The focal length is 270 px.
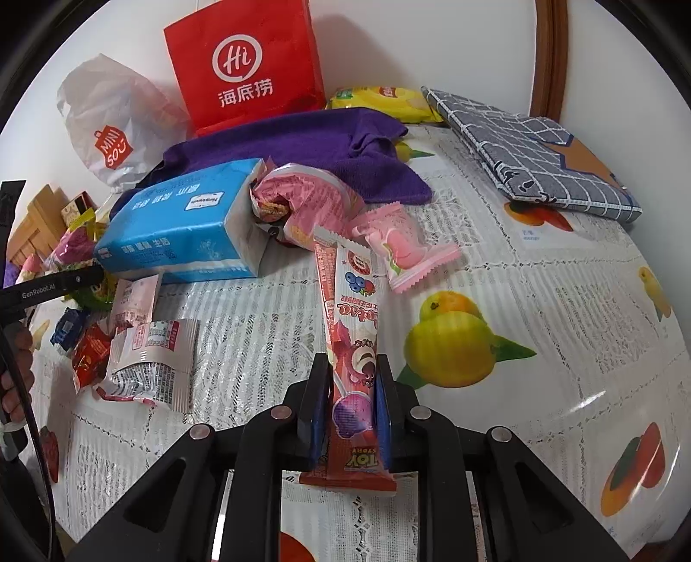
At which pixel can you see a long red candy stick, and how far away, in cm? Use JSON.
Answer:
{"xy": [352, 346], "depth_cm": 10.6}

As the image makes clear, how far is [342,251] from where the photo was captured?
12.5cm

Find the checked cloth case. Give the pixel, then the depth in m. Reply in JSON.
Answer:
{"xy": [540, 155], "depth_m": 0.245}

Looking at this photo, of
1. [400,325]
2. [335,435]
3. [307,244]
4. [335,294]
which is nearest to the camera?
[335,435]

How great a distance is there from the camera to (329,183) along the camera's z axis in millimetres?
157

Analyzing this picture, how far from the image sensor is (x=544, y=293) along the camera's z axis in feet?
0.487

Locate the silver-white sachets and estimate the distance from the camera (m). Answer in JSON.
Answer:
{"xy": [151, 358], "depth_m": 0.120}

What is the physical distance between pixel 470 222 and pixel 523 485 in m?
0.191

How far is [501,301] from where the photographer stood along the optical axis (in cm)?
15.0

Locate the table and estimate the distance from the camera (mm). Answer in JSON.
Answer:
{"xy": [540, 303], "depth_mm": 145}

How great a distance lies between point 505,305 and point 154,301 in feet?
0.786

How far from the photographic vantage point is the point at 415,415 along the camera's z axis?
0.241 ft

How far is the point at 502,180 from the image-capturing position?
0.205 meters

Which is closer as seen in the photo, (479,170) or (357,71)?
(479,170)

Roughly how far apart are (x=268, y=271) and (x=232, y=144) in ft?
0.996

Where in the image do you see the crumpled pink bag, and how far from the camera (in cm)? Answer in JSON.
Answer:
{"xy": [302, 195], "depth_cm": 15.3}

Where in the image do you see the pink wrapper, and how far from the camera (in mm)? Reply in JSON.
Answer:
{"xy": [401, 246], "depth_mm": 155}

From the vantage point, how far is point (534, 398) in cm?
10.8

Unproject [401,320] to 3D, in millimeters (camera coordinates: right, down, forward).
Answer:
(29, 15, 149)

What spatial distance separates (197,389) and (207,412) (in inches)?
0.69

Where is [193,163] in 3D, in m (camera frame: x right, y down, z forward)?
(-0.256, -0.212, 0.339)

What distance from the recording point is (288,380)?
131mm

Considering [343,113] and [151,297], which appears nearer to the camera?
[151,297]
